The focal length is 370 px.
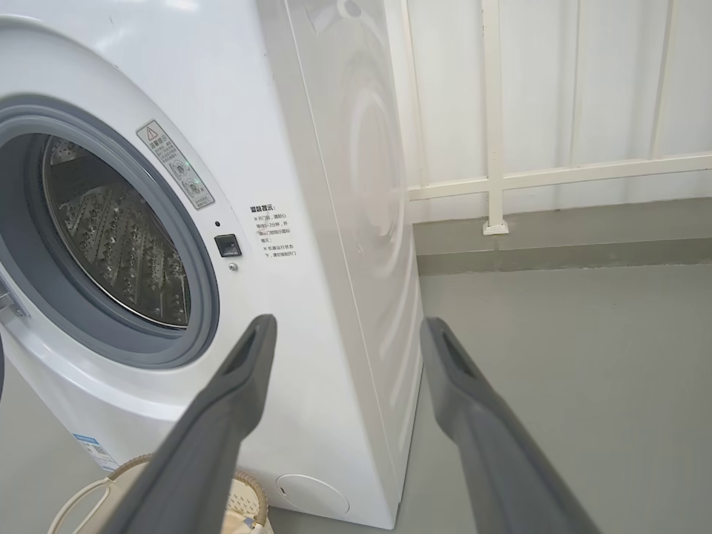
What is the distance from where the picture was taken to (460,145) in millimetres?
1076

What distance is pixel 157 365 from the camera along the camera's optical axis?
0.470 metres

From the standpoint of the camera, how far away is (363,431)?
39.7cm

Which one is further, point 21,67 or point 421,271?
point 421,271

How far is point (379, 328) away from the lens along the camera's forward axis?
45.5cm

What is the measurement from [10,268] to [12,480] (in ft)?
1.912

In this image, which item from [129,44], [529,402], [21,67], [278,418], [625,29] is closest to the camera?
[129,44]

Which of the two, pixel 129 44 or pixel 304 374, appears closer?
pixel 129 44

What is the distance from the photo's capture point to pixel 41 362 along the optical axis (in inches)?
19.92

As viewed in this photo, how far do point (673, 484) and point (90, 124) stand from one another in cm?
80.6

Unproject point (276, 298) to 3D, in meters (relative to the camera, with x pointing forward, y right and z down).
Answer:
(0.332, -0.073, 0.029)

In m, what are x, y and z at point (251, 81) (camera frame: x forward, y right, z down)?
(0.241, -0.070, -0.124)

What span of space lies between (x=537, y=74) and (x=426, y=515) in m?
1.019

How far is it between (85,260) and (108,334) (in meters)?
0.123

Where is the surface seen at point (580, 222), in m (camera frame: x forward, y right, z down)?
(1.075, 0.638, -0.127)

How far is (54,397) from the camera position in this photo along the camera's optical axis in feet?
1.835

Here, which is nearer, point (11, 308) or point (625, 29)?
point (11, 308)

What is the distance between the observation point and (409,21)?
955 mm

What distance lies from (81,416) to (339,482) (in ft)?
1.470

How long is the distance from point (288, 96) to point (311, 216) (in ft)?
0.290

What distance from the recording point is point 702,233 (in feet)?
2.965

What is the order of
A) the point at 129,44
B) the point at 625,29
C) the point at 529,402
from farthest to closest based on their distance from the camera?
the point at 625,29 → the point at 529,402 → the point at 129,44

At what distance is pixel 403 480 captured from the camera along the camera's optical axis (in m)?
0.556
